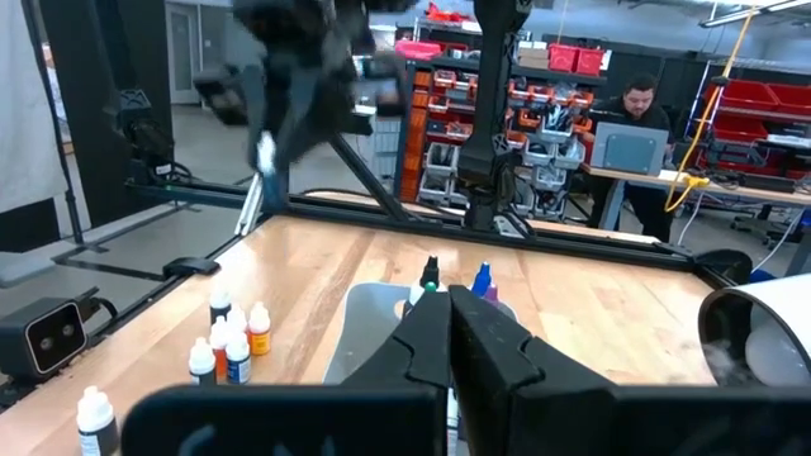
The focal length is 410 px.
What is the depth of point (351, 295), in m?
0.336
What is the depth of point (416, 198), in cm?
257.7
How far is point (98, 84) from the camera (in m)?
2.243
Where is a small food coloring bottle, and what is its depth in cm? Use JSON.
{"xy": [260, 317], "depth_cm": 36.1}
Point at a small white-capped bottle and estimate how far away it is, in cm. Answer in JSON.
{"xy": [96, 424], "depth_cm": 24.9}
